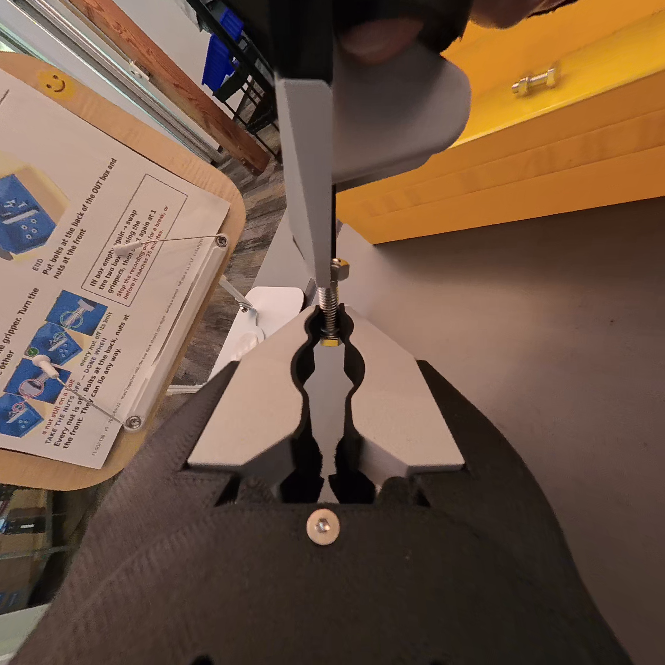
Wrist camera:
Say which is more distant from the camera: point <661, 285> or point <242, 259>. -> point <242, 259>
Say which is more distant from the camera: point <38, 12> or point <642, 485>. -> point <38, 12>
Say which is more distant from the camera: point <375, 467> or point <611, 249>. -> point <611, 249>
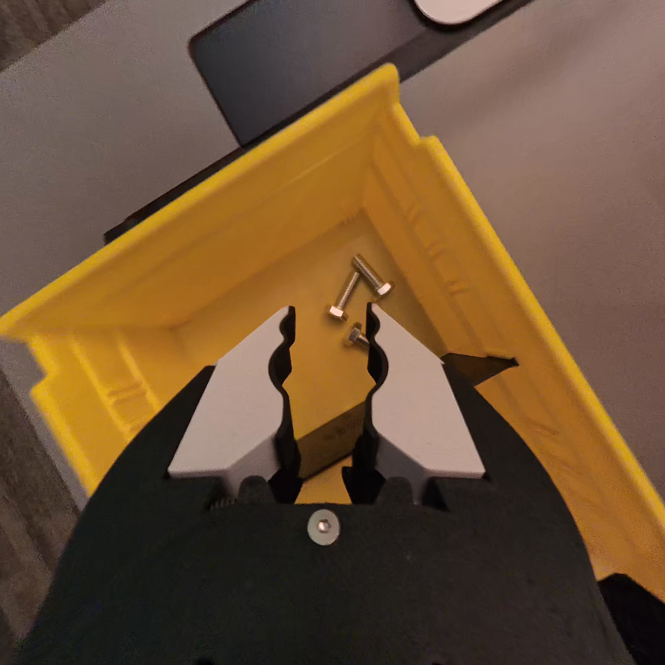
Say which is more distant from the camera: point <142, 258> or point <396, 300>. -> point <396, 300>
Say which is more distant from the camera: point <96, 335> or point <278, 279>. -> point <278, 279>
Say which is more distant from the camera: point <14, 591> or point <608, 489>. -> point <14, 591>
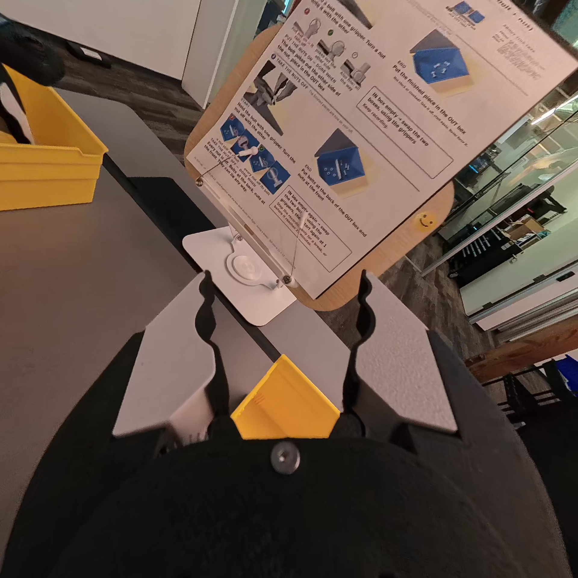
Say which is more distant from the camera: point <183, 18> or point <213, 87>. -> point <213, 87>
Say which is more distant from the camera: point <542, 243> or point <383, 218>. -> point <542, 243>
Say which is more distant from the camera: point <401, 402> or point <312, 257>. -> point <312, 257>
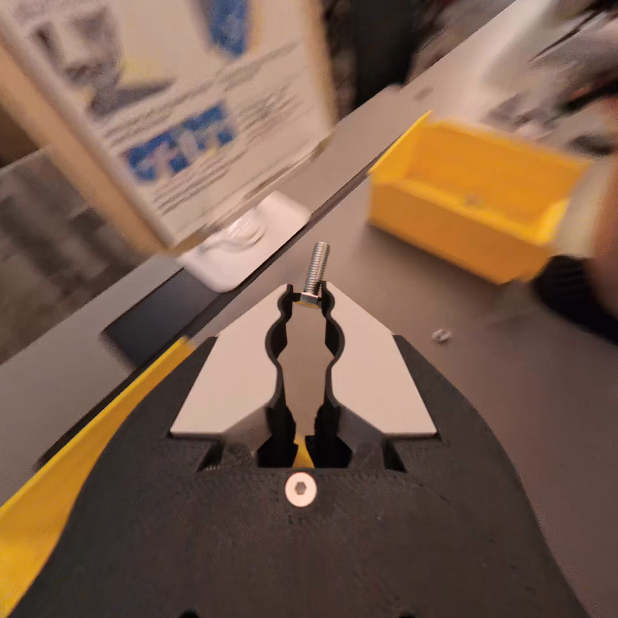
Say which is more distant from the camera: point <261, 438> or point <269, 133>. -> point <269, 133>
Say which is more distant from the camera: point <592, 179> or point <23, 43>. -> point <592, 179>
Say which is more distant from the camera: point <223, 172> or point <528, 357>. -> point <528, 357>
